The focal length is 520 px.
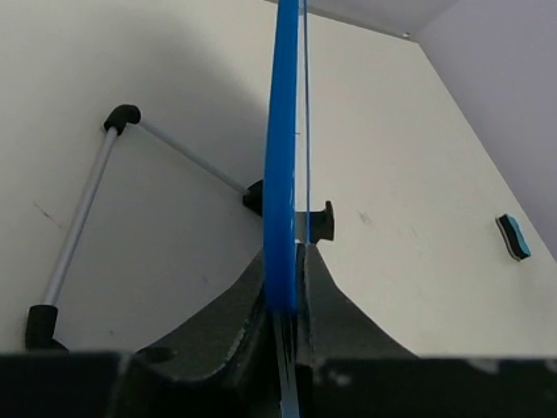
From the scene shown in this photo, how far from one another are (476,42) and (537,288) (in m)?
0.505

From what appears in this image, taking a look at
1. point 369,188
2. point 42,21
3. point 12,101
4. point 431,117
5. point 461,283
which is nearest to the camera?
point 12,101

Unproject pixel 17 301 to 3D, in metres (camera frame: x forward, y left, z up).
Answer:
(0.218, 0.106, -0.038)

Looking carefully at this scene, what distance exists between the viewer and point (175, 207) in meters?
0.309

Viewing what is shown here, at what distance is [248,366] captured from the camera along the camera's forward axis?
72mm

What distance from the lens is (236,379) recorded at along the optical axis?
6.1 centimetres

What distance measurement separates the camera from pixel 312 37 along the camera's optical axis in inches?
23.80

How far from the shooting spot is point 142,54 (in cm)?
35.6

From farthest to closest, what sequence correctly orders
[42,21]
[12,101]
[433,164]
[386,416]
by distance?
[433,164] > [42,21] > [12,101] > [386,416]

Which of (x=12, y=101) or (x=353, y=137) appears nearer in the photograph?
(x=12, y=101)

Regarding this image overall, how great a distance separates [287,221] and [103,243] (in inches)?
7.43

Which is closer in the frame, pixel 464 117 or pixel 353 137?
pixel 353 137

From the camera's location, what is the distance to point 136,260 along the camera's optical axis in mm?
269

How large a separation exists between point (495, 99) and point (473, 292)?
22.18 inches

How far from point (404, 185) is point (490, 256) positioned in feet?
0.650

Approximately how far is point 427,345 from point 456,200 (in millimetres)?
309

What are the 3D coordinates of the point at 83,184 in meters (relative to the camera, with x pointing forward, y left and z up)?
(0.270, 0.099, 0.013)

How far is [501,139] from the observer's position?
1.008 meters

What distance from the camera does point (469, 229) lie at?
26.66 inches

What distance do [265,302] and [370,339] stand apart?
0.084 ft

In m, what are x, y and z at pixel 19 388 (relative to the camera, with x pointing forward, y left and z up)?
(0.035, 0.017, -0.012)

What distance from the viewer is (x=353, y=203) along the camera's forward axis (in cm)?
47.1

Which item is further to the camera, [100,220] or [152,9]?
[152,9]
